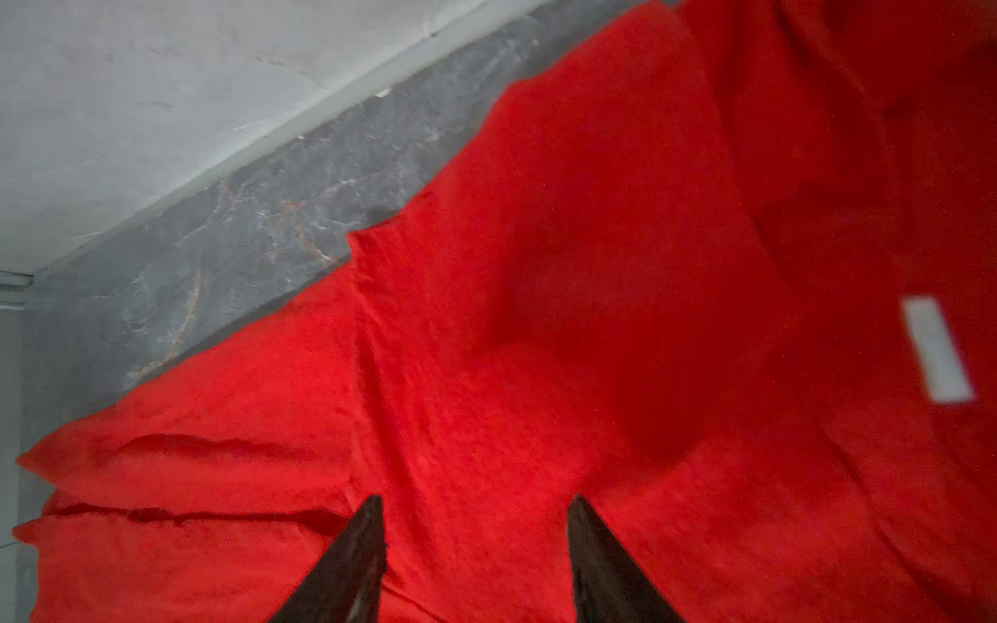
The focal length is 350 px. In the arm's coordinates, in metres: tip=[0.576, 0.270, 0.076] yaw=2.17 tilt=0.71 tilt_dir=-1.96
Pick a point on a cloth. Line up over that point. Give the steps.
Cloth: at (614, 323)
Where the gripper would land: (524, 462)
Offset right in the image ~ 0.035 m
Offset up in the image ~ 0.050 m
Image right, in the arm's axes = (cos(yaw), sin(yaw)) = (cos(2.17), sin(2.17)) = (-0.564, 0.826)
Image up, in the arm's axes = (-sin(yaw), cos(yaw)) = (-0.826, -0.564)
Move = offset right * image right + offset up * image up = 0.035 * (-0.564, 0.826) + 0.050 * (-0.826, -0.564) = (-0.061, 0.001) m
Goal = tip + move = (0.576, 0.270) + (-0.061, 0.001) = (0.515, 0.271) m
Length of the move = sqrt((-0.061)**2 + 0.001**2) = 0.061 m
Lined up already (within 0.02 m)? 0.061 >= 0.02, so no
